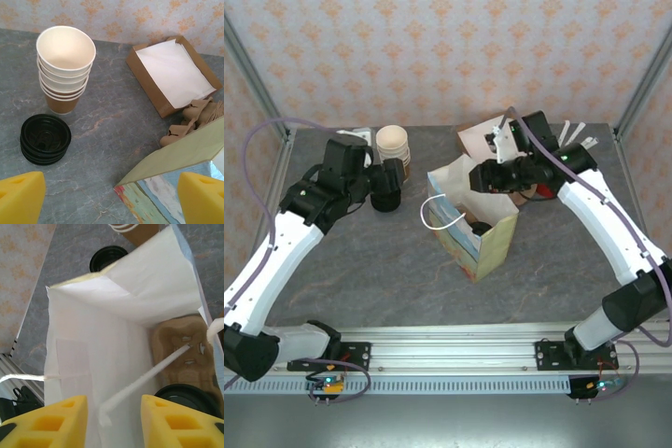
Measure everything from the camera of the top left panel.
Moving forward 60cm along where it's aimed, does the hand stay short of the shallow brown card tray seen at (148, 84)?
no
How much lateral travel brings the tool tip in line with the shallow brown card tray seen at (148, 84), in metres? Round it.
right 0.10m
